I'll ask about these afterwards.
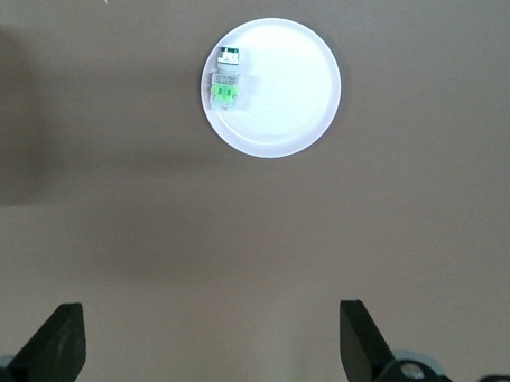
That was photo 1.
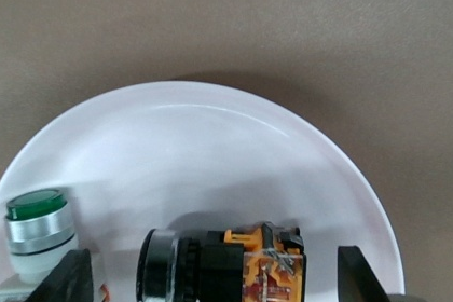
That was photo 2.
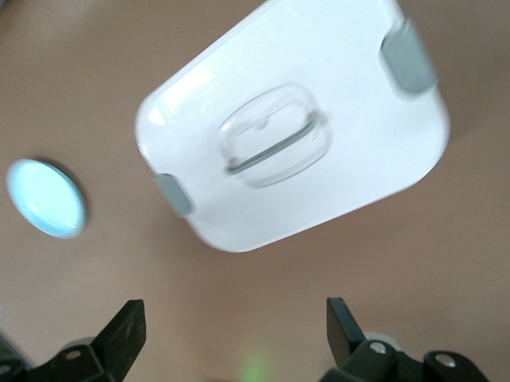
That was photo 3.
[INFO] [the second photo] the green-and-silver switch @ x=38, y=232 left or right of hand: Left
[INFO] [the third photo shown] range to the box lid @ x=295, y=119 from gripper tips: 22.5 centimetres
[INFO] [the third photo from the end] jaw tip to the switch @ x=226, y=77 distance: 42.9 centimetres
